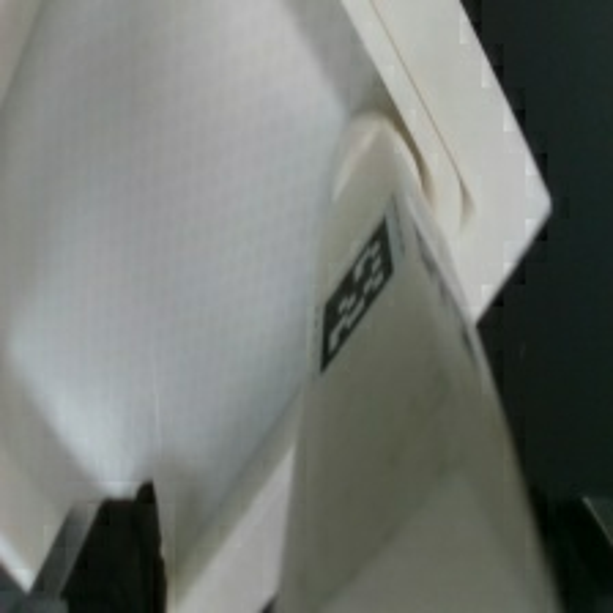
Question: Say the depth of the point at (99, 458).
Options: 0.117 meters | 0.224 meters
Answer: 0.224 meters

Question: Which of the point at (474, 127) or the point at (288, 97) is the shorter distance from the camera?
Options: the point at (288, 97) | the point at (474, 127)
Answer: the point at (474, 127)

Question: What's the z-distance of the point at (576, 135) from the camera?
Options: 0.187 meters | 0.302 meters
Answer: 0.187 meters

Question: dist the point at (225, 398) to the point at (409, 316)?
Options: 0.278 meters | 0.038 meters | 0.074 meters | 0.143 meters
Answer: 0.143 meters

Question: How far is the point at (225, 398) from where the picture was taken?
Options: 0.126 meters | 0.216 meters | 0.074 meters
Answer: 0.216 meters

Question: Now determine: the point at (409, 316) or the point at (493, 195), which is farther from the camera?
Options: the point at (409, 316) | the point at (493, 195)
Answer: the point at (493, 195)

